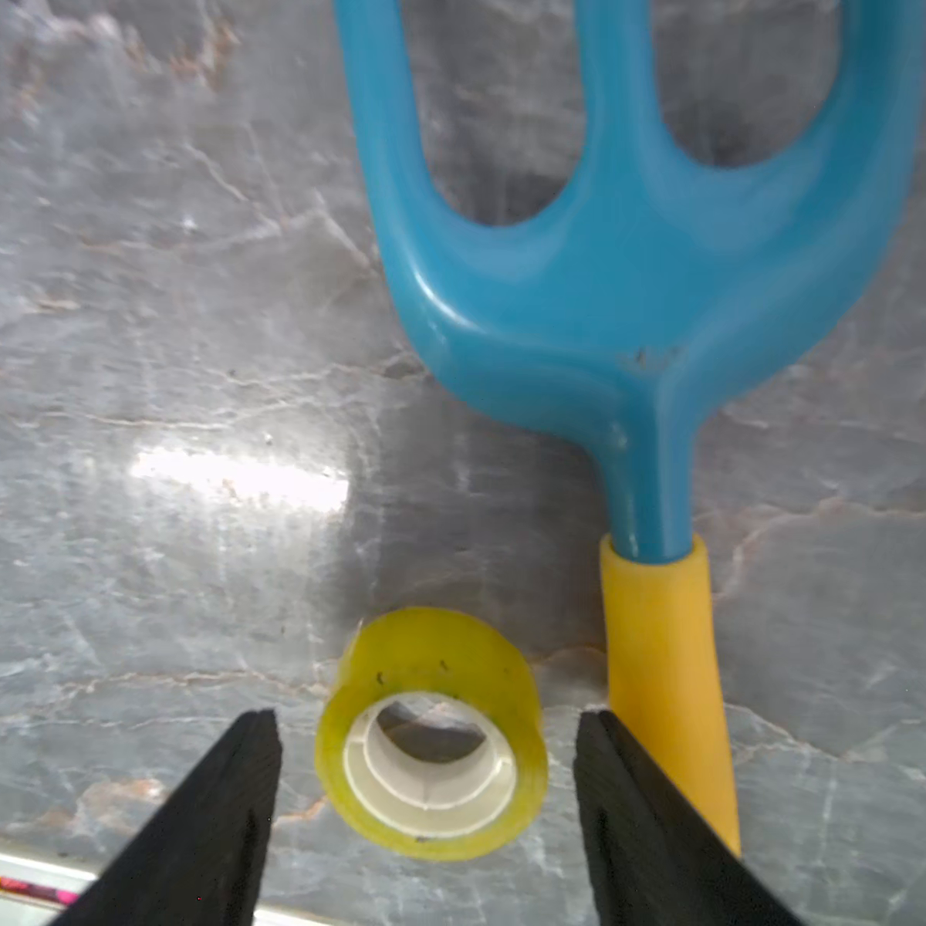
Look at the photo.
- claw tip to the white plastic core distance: 0.029 m
